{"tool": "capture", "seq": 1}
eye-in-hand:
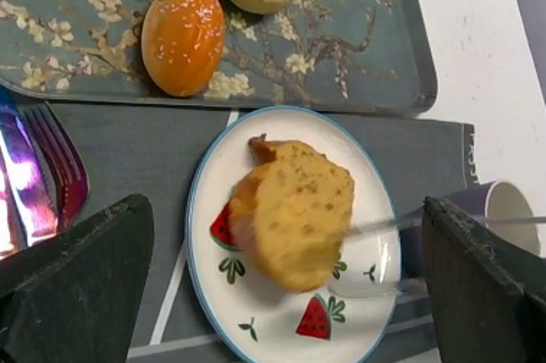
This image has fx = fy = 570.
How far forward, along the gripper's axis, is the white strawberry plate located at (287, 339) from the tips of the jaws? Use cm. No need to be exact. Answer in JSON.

{"result_cm": 7}

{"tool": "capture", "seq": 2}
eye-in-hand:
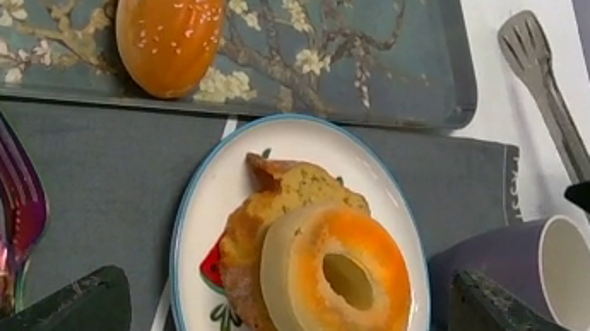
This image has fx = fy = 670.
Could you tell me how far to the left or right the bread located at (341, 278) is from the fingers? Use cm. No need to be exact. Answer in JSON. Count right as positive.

{"right_cm": 2}

